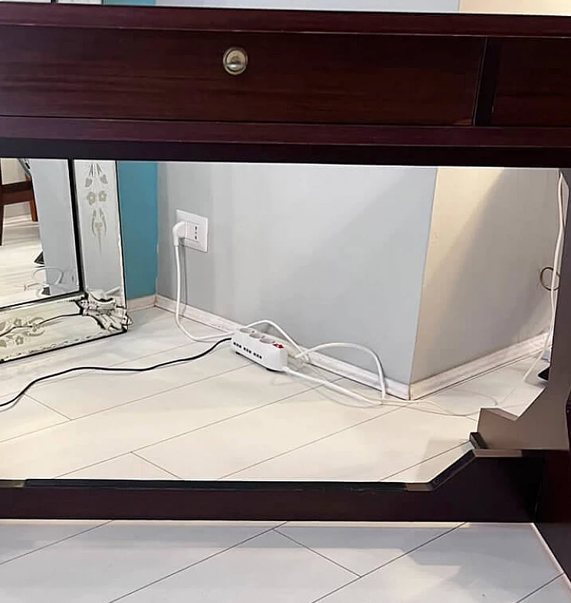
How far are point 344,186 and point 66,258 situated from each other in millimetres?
699

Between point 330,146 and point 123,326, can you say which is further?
point 123,326

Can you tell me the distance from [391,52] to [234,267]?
1279 mm

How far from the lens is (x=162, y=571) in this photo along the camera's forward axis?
1.25 meters

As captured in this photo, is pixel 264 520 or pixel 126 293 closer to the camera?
pixel 264 520

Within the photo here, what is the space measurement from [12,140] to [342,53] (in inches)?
15.0

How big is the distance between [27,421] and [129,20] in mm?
1035

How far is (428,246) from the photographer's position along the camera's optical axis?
1.77m

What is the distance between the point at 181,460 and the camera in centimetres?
157

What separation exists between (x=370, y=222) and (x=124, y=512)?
34.0 inches

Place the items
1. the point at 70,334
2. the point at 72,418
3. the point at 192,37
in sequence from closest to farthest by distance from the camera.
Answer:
1. the point at 192,37
2. the point at 72,418
3. the point at 70,334

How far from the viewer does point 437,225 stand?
1.78m

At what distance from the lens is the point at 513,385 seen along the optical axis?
199 cm

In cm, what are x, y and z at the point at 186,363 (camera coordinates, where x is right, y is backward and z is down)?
(-23, -201, 15)

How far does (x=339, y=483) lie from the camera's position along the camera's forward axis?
1346 millimetres

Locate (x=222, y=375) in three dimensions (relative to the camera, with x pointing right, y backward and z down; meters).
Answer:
(-0.14, -1.96, 0.17)

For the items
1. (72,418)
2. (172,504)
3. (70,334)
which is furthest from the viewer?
(70,334)

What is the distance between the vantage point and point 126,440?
163cm

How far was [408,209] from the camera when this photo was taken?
5.88ft

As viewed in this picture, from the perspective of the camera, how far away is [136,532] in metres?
1.34

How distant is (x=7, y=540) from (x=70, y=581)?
16 cm

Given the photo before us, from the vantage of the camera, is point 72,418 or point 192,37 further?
point 72,418

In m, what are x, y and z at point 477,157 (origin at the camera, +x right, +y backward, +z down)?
(0.22, -1.05, -0.17)
